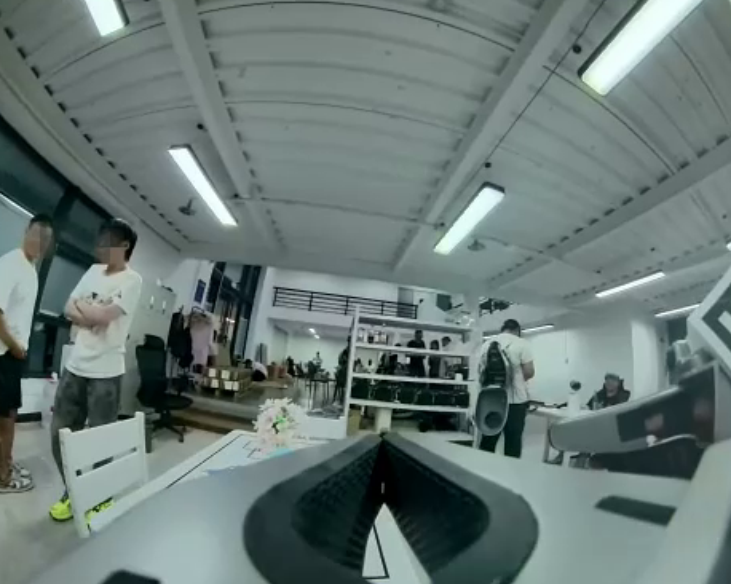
How much farther off is the spot at pixel (321, 166) than the table @ (206, 463)?
(A) 1.60 m (B) 1.05 m (C) 0.45 m (D) 0.69 m
(A) 1.60 m
How much farther off is the spot at pixel (382, 385) than the spot at pixel (377, 201)?
(A) 1.08 m (B) 0.65 m
(B) 0.65 m
How much farther off is the spot at pixel (312, 198) than the spot at pixel (308, 160)?
(A) 1.15 m (B) 0.26 m (C) 0.55 m (D) 2.39 m
(C) 0.55 m
How much farther off is the spot at pixel (296, 249) than the spot at pixel (564, 155)?
(A) 2.47 m (B) 5.78 m (C) 1.61 m (D) 3.78 m
(A) 2.47 m
Please estimate how far the spot at pixel (377, 201) lies from the spot at pixel (564, 155).
(A) 1.84 m (B) 3.09 m (C) 1.09 m (D) 5.20 m
(A) 1.84 m
